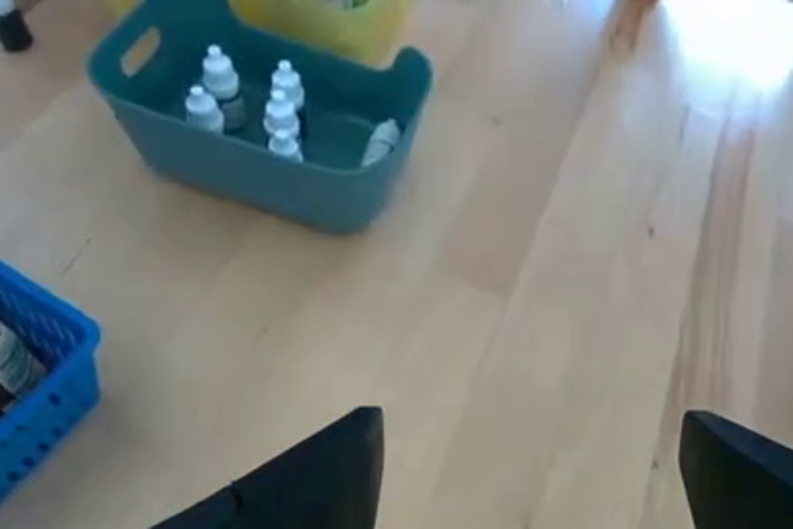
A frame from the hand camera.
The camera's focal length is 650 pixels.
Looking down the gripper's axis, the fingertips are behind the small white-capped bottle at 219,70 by twenty-seven centimetres.
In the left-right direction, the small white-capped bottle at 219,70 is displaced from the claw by fourteen centimetres left.
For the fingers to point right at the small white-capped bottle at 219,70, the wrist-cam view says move up.
